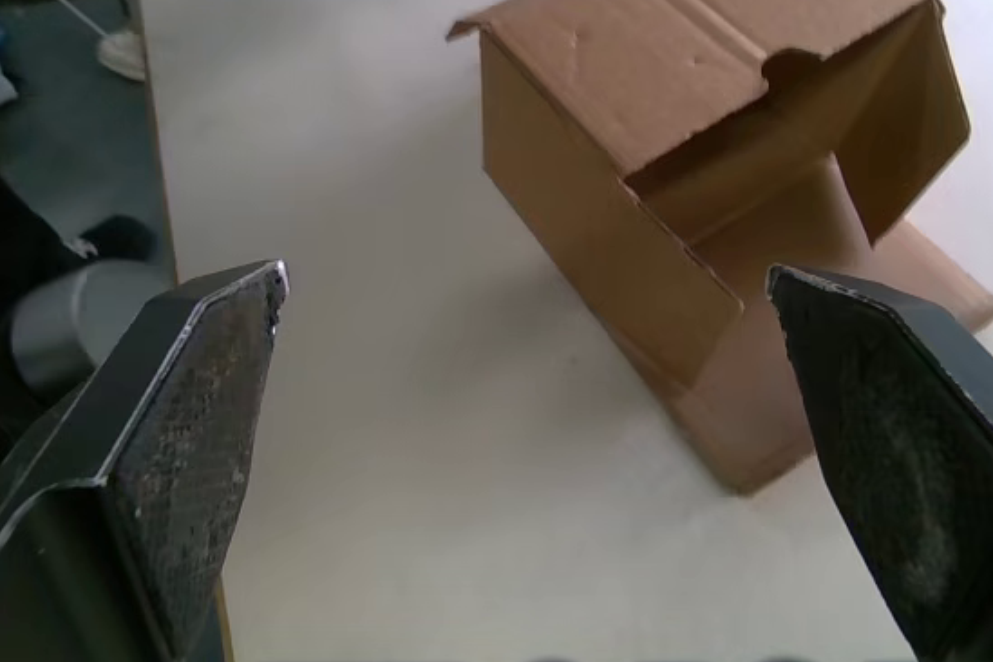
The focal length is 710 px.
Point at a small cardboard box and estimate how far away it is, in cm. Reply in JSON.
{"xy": [722, 100], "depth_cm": 18.1}
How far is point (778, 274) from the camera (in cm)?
10.2
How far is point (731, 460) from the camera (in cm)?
19.4
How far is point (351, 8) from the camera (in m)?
0.30
